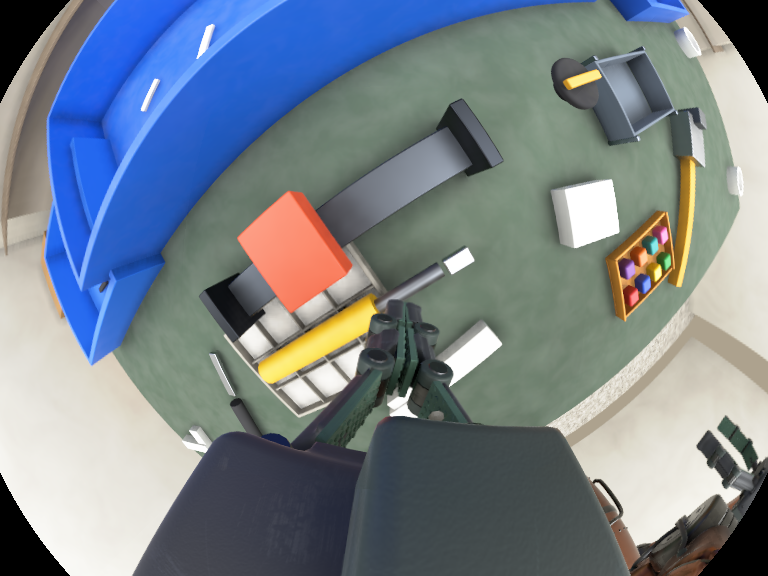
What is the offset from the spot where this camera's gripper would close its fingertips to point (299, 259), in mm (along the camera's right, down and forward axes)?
(-85, -51, 45)

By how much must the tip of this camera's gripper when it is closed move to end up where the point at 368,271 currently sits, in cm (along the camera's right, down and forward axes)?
(-2.9, -4.5, 12.0)

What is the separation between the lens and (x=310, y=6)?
0.105 m

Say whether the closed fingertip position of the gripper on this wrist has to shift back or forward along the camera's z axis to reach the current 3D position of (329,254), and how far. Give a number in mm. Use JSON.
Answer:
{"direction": "forward", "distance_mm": 43}

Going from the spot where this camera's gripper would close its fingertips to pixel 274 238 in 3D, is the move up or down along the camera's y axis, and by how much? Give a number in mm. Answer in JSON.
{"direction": "up", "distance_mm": 70}

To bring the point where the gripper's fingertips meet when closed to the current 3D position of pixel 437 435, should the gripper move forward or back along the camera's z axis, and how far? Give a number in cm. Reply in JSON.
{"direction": "back", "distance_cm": 14.2}

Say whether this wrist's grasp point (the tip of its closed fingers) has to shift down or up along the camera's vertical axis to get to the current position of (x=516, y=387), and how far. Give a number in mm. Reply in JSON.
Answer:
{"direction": "down", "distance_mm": 138}

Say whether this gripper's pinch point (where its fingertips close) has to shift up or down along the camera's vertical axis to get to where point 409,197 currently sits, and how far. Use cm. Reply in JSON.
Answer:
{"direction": "up", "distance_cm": 11.7}

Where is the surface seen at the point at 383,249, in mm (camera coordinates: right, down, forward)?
(-1, -46, 303)

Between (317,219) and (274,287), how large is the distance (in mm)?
75

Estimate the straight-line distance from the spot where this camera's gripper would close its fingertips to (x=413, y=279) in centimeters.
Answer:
10.5

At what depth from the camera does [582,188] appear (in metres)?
0.233

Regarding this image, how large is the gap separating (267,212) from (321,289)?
0.085 m

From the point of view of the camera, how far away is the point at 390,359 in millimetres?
109

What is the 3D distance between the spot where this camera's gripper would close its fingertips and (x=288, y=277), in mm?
115

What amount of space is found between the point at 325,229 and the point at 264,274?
0.233 feet

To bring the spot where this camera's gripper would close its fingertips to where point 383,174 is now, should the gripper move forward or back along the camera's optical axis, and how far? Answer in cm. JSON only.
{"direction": "forward", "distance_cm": 7.0}

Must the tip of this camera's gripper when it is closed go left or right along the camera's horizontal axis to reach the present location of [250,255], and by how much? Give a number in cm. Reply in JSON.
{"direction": "left", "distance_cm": 13.5}

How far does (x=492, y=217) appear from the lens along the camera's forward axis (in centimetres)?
28.6

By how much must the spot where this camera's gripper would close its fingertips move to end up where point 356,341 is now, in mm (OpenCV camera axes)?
(-48, 45, 166)
